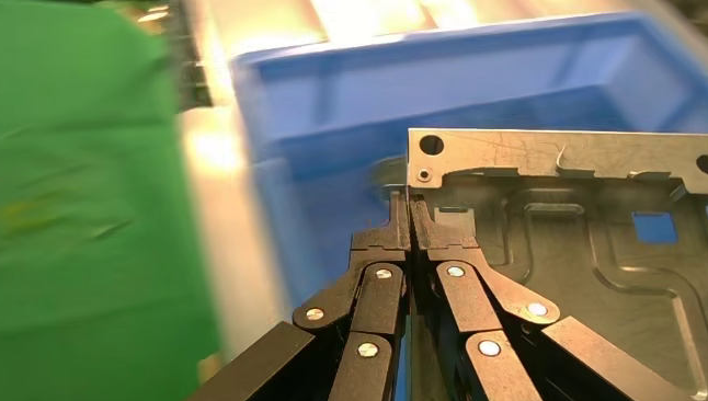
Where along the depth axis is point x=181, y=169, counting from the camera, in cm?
It's 67.4 centimetres away.
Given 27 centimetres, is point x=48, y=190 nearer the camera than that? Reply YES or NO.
NO
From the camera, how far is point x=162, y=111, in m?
0.731 metres, roughly.
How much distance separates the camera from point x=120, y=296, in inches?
The camera is 21.3 inches from point x=120, y=296.
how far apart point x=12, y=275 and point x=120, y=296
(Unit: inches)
Looks like 4.2 inches.
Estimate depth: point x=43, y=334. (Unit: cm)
49.6 centimetres or so.
